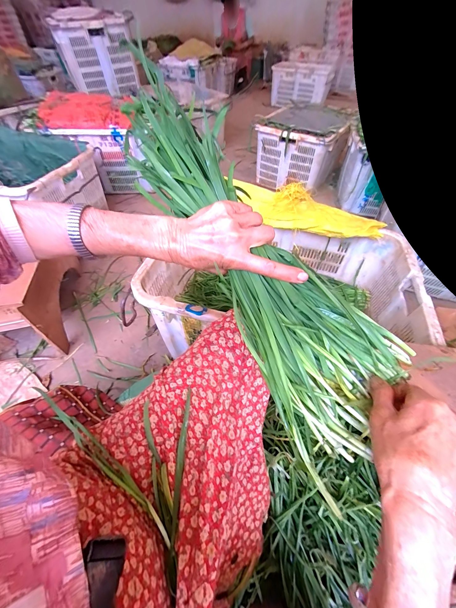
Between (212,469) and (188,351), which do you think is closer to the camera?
(212,469)

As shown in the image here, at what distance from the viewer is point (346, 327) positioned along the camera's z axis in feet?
0.892

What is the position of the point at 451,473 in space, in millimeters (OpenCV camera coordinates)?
(170, 129, 184)

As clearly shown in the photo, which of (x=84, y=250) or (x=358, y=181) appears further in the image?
(x=358, y=181)

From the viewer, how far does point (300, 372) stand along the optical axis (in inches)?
10.38

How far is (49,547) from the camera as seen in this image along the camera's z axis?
18.9 centimetres

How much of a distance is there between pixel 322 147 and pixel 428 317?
118.7 cm

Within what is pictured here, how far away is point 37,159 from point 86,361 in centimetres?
117.5

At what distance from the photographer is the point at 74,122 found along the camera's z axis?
1293 millimetres

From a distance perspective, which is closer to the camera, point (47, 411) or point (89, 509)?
point (89, 509)

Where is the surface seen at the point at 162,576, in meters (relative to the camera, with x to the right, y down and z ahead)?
(-0.078, 0.323, 0.287)

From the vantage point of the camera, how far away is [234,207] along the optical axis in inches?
10.55

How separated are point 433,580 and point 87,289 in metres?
1.199

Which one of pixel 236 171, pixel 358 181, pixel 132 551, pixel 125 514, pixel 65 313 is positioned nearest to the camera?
pixel 132 551

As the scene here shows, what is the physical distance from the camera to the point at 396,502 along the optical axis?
0.173m

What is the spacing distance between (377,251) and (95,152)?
1.229 metres

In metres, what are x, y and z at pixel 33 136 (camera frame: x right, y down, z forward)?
(-1.010, -0.869, 1.260)

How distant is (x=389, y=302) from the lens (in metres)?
0.711

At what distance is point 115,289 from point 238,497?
891mm

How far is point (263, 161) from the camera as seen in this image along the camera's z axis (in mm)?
1524

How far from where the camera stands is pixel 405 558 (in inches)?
6.18

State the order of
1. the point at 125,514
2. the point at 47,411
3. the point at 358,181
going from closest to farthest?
the point at 125,514
the point at 47,411
the point at 358,181

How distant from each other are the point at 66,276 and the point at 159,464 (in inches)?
40.42
